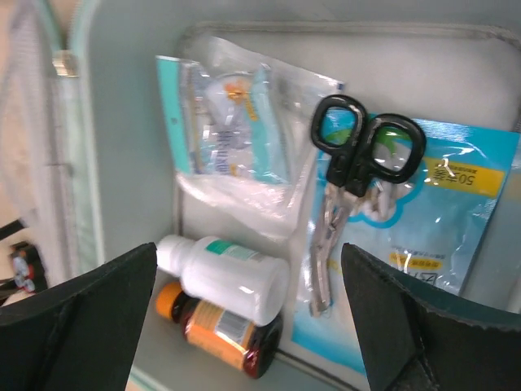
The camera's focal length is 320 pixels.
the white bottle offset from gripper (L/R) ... Left 0.2 inches
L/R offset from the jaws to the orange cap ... Left 2.7 inches
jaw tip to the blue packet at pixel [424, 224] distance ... 3.8 inches
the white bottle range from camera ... 8.1 inches
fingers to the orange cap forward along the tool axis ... 1.5 inches
